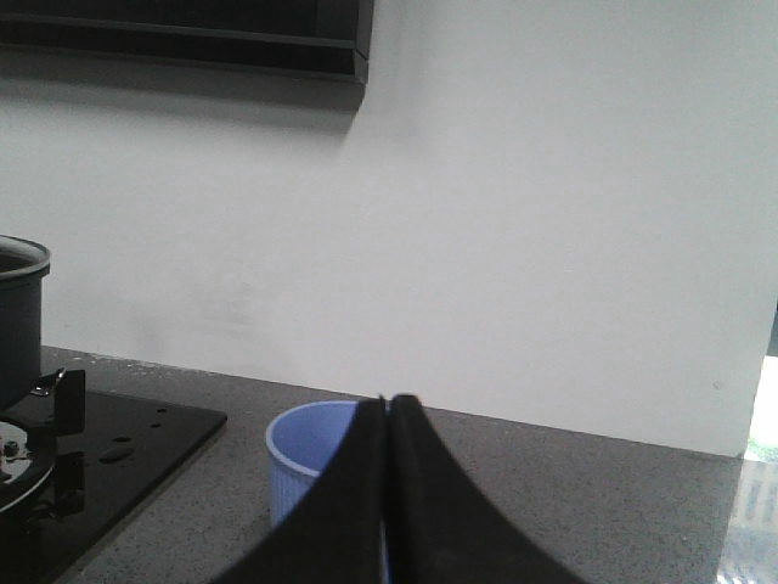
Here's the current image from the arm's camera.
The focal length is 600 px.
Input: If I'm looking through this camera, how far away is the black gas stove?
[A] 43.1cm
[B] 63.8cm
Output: [A] 43.1cm
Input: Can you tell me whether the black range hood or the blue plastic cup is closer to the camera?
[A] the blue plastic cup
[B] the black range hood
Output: [A] the blue plastic cup
